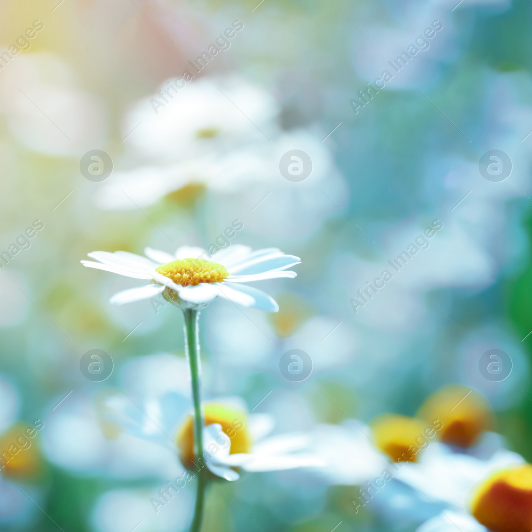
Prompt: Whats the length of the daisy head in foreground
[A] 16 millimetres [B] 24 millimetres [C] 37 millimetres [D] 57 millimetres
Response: C

